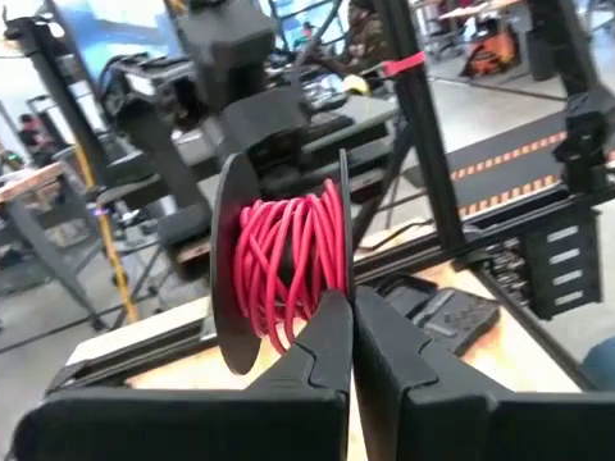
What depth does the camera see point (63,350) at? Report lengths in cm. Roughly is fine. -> About 278 cm.
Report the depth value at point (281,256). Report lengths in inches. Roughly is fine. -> About 5 in.
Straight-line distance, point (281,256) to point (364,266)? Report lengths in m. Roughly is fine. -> About 0.61 m.
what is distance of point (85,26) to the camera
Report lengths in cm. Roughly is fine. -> About 87 cm.
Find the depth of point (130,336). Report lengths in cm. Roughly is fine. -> About 84 cm.
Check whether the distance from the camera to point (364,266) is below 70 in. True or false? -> True.
